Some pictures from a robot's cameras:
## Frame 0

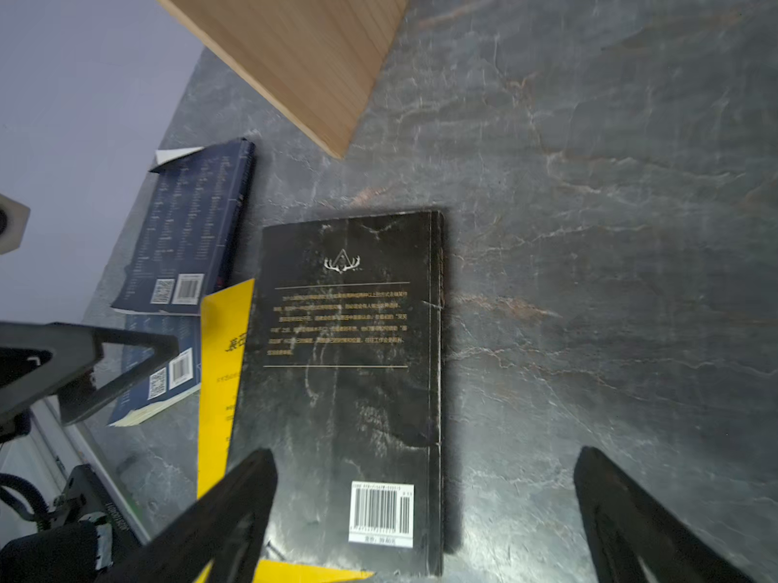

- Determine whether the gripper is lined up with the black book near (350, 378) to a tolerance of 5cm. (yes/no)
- no
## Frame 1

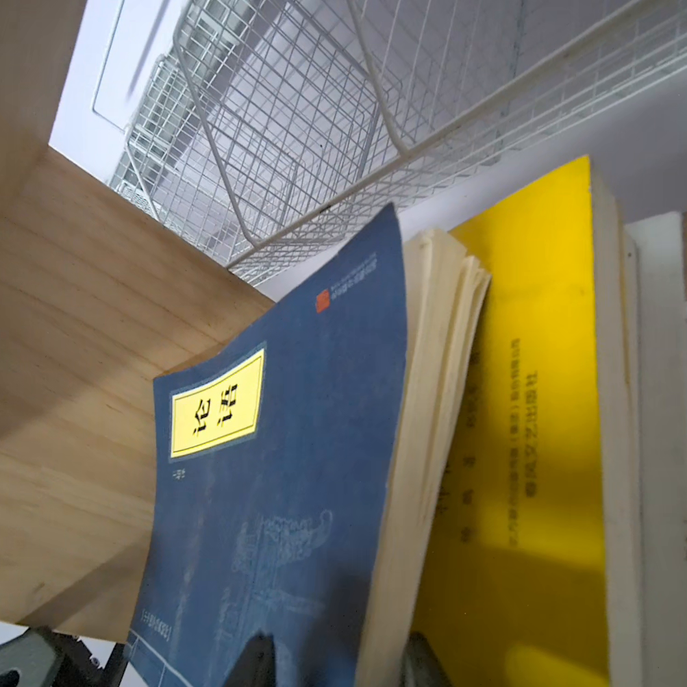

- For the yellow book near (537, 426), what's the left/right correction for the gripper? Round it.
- 4cm to the right to line up with the yellow book near (537, 426).
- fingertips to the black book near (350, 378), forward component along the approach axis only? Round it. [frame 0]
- I'd say 11cm.
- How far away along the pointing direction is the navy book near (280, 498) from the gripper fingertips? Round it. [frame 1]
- Roughly 3cm ahead of the tips.
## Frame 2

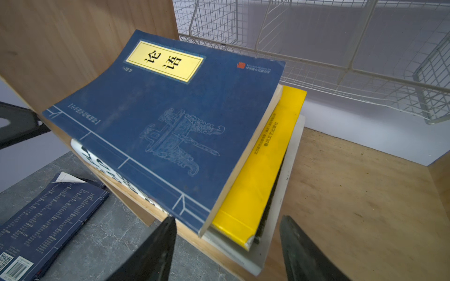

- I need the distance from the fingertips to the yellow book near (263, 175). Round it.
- roughly 4cm
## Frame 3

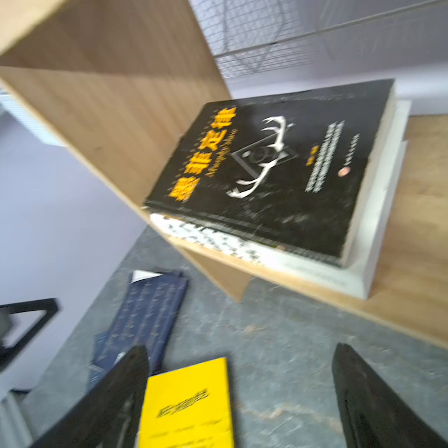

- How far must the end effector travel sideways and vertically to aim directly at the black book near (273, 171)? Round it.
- Roughly 3cm to the right and 2cm up.
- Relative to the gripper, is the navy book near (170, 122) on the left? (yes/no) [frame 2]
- yes
